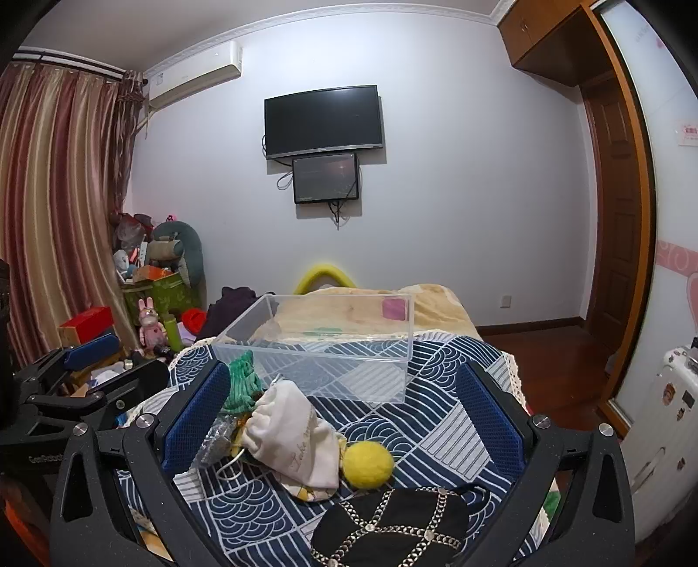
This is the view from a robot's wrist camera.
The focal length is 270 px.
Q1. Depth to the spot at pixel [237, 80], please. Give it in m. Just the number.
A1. 1.41

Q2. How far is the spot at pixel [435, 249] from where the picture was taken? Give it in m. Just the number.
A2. 1.66

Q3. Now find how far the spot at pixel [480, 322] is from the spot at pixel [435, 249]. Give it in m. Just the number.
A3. 0.65

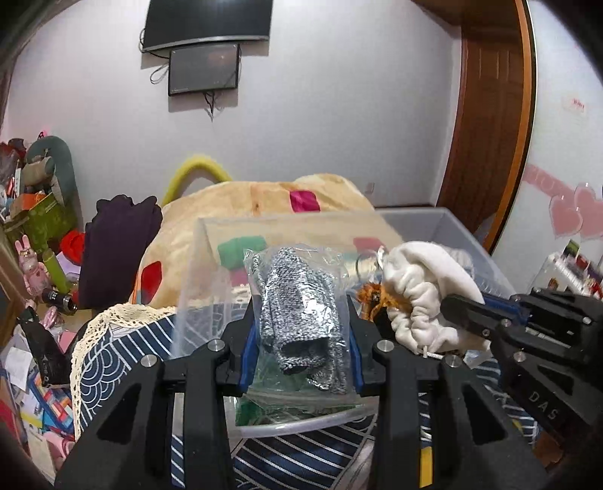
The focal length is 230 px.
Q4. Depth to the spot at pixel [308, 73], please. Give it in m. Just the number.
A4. 1.16

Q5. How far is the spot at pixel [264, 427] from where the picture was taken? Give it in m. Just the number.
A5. 0.08

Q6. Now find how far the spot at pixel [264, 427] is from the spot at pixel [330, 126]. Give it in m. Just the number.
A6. 1.61

